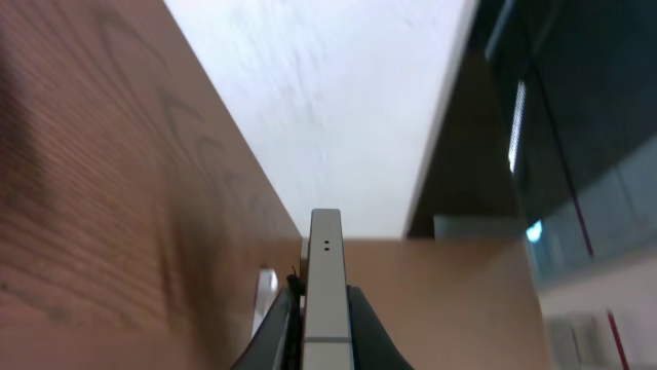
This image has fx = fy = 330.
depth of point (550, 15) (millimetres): 2900
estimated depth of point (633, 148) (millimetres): 2539
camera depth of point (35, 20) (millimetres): 243
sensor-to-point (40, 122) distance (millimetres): 246
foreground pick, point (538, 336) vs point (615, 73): point (538, 336)
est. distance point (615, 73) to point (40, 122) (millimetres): 3412
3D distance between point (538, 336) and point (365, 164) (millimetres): 772
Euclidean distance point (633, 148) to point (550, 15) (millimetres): 1320
